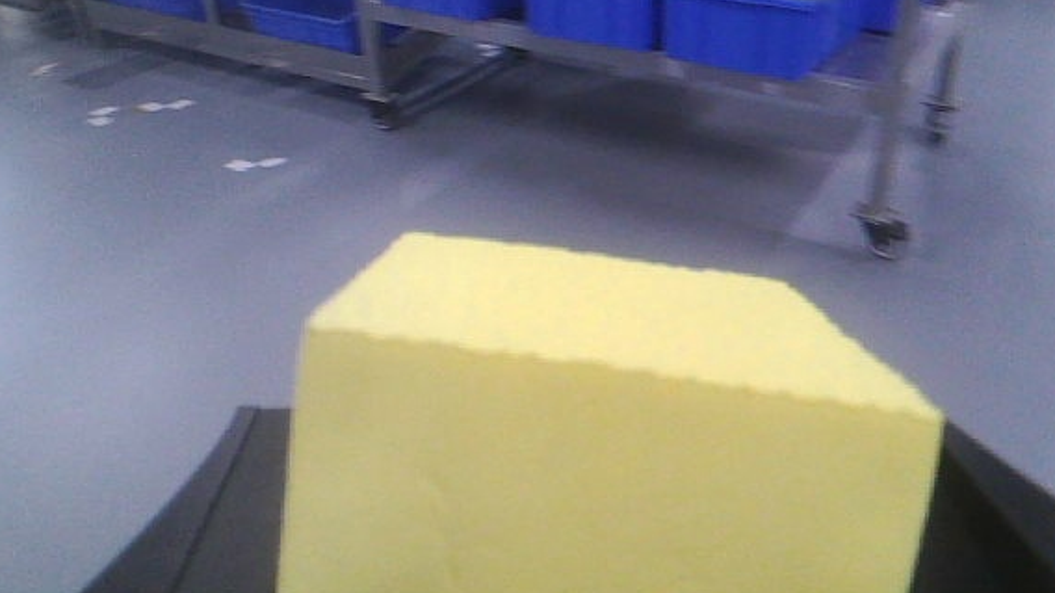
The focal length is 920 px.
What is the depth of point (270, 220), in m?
2.244
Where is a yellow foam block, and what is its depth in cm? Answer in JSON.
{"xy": [584, 473], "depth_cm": 7.7}
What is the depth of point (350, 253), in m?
2.104
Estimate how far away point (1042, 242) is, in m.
2.084
